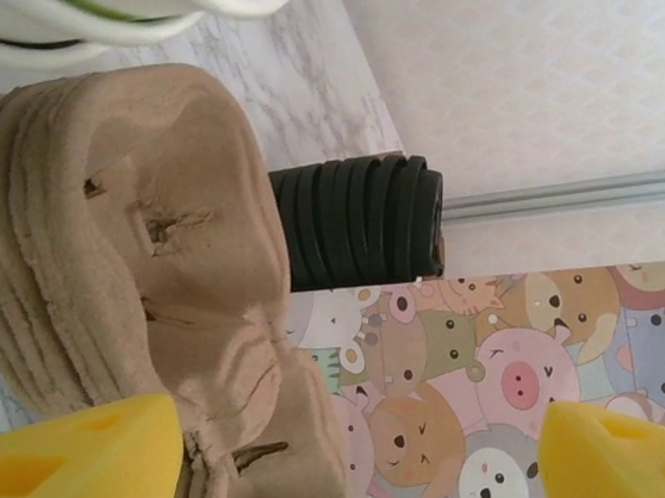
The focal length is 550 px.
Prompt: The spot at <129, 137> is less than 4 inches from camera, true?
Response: no

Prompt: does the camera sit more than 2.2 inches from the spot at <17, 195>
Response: yes

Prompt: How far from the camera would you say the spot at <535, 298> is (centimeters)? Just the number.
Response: 31.1

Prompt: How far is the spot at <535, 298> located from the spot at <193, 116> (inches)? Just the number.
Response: 8.5

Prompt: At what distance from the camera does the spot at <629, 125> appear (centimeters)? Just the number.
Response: 74.8

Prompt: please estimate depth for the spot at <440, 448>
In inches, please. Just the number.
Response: 12.5

